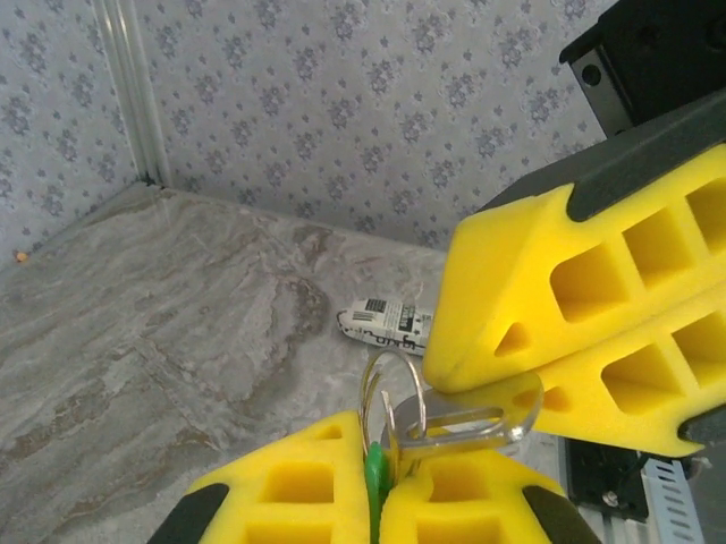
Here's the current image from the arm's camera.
depth at the flat silver key @ (481, 425) (inches): 2.6
estimated 3D distance, point (389, 41) to the bright-green key @ (374, 481) (inches): 25.5
straight-line distance the marble tabletop @ (169, 340) to the flat silver key @ (481, 425) (inches): 20.7
nearer the camera, the bright-green key @ (374, 481) or the marble tabletop @ (169, 340): bright-green key
the small white printed packet @ (386, 321) depth (from camera) (inches): 20.7
